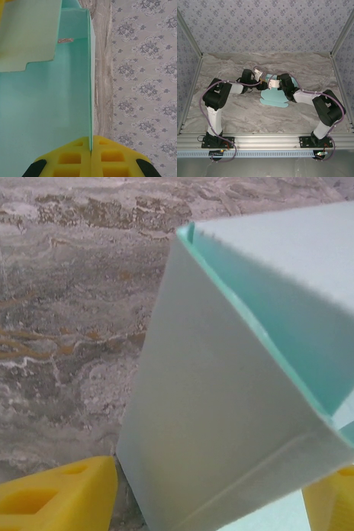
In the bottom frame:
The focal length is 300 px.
distance gripper fingertips→the paper box at (208, 407)? Answer in inches. No need to be exact. Return JSON.
Answer: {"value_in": 2}
